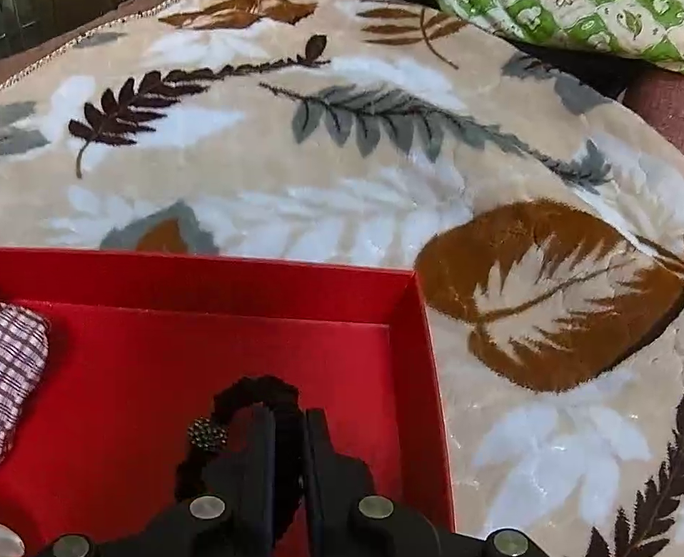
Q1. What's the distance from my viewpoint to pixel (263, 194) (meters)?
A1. 0.228 m

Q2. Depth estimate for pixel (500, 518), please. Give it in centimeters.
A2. 14.1 cm

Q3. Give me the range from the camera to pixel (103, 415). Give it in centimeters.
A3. 13.7 cm

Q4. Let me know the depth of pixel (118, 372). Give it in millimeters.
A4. 149 mm

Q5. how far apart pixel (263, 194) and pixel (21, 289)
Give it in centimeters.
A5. 13.1 cm

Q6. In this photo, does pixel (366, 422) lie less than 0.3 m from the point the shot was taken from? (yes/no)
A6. Yes

